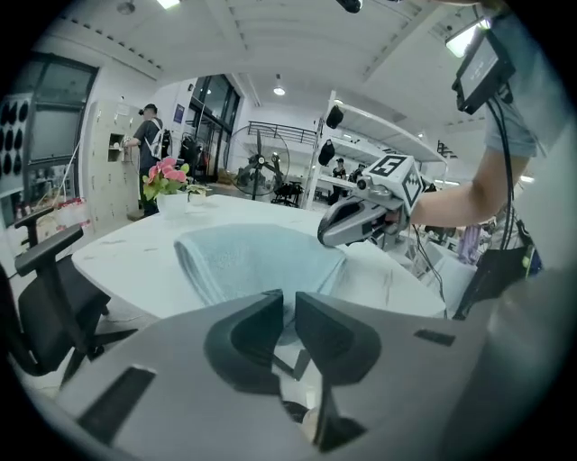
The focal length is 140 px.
<question>Give me the depth of the point at (255, 166). Answer in a sentence.</question>
<answer>In camera coordinates, the point at (255, 166) has a depth of 1.39 m.</answer>
<question>So which is further, the point at (279, 208) or the point at (224, 137)? Answer in a sentence.</question>
<answer>Between the point at (279, 208) and the point at (224, 137), the object deeper in the scene is the point at (224, 137).</answer>
<question>Which is nearer to the camera, would you say: the point at (403, 259) or the point at (244, 209)? Answer in a sentence.</question>
<answer>Of the point at (244, 209) and the point at (403, 259), the one nearer the lens is the point at (244, 209).</answer>
<question>how far away is the point at (218, 147) from the point at (279, 208)
Answer in a sentence.</question>
<answer>The Euclidean distance from the point at (279, 208) to the point at (218, 147) measures 5.90 m.</answer>
<question>Roughly how far is the point at (387, 115) from the point at (255, 166) in the actual scene? Answer in a sentence.</question>
<answer>From the point at (387, 115) to the point at (255, 166) it is 5.87 m.</answer>
<question>What depth does the camera see the point at (387, 115) at? Answer in a sentence.</question>
<answer>The camera is separated from the point at (387, 115) by 3.58 m.</answer>
<question>Find the distance between the point at (403, 259) and the point at (244, 209). Answer in a sentence.</question>
<answer>Taking depth into account, the point at (403, 259) and the point at (244, 209) are 2.69 m apart.</answer>
<question>Could you estimate how far the point at (218, 147) is from the camera? Answer in a sentence.</question>
<answer>The image puts the point at (218, 147) at a depth of 4.77 m.</answer>
